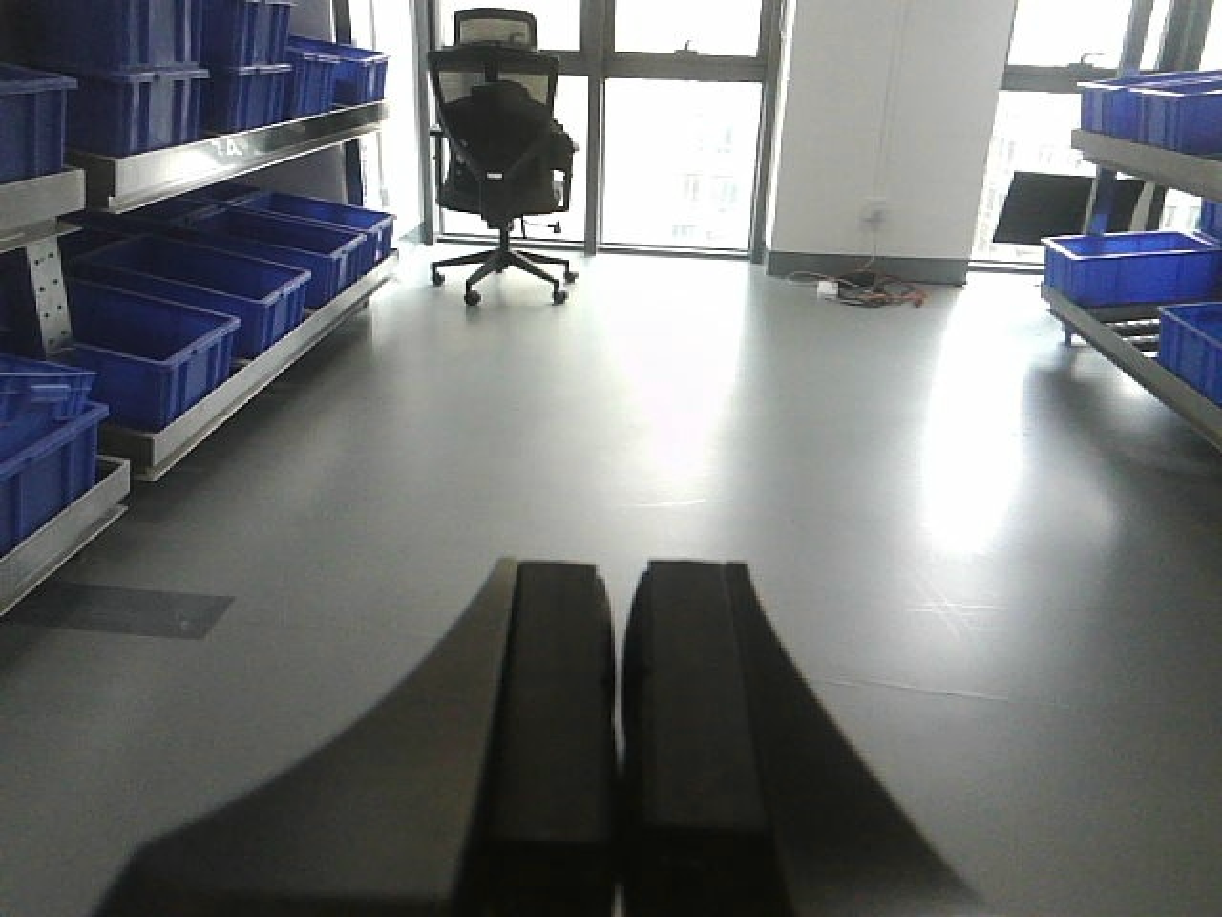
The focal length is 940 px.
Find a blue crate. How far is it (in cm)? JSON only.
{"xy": [159, 367], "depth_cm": 188.4}
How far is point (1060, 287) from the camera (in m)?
3.299
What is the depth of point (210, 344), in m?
2.049
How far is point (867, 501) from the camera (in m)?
2.230
